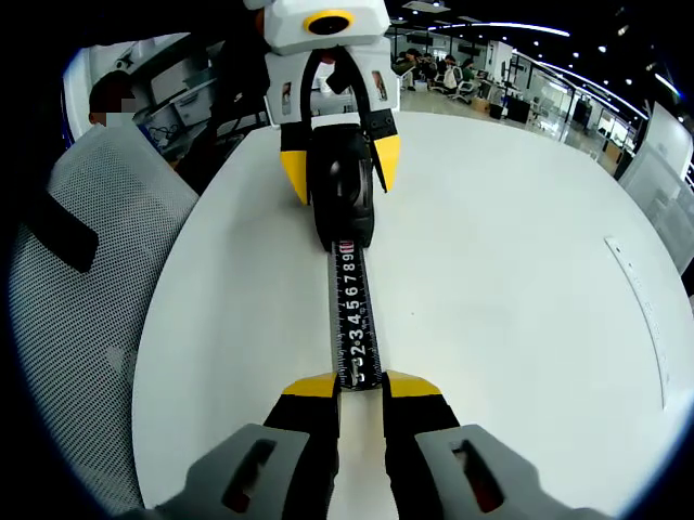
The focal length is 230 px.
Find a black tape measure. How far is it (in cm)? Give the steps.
Position in the image: (355, 333)
Opposite edges: (335, 317), (371, 312)
Size in pixels = √((371 − 335)² + (317 − 312)²) = 36 px
Actual size ≈ 2.2 cm
Distance = focal length × actual size / size in pixels = 230 × 2.2 / 36 = 14.1 cm
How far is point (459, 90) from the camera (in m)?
3.106
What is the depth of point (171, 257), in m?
0.192
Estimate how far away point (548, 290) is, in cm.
15.0
